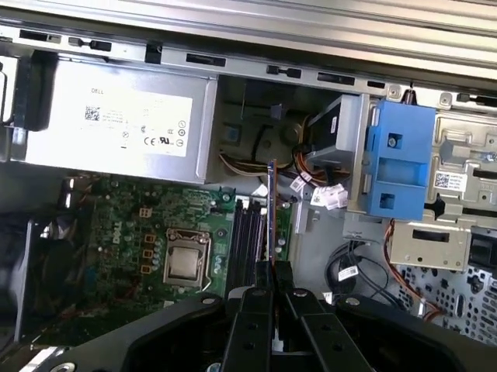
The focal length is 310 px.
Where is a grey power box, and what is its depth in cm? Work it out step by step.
Pixel: (121, 120)
Edges: (50, 111), (211, 130)
Apparent size = √((211 - 50)² + (130 - 111)²) = 162 px
True size ≈ 11.5 cm
Depth = focal length × true size / apparent size = 310 × 11.5 / 162 = 22.0 cm
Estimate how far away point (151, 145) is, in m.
0.220
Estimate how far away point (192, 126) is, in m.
0.221
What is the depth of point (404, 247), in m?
0.227
